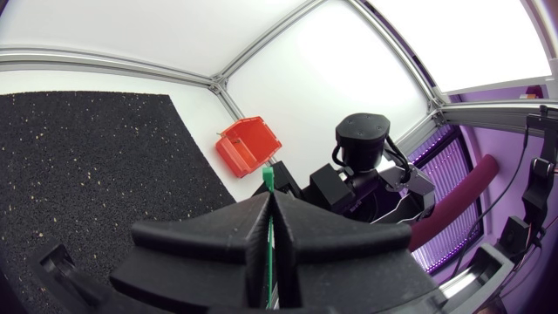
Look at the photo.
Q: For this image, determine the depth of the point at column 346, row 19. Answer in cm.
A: Roughly 70.4 cm from the viewpoint.
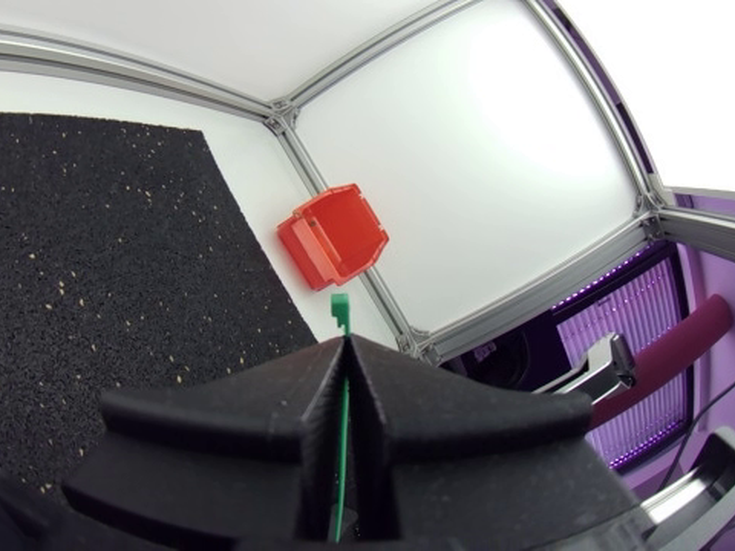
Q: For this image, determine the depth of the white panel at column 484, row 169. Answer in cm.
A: Roughly 76.7 cm from the viewpoint.
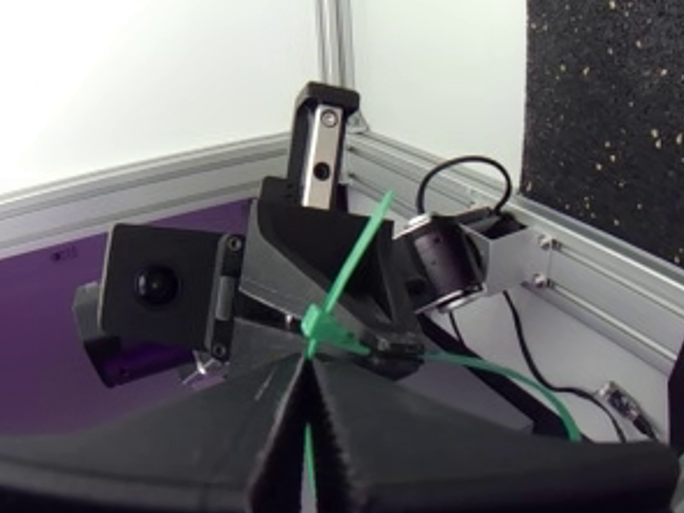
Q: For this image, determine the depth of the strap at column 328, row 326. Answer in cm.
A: Roughly 10.7 cm from the viewpoint.
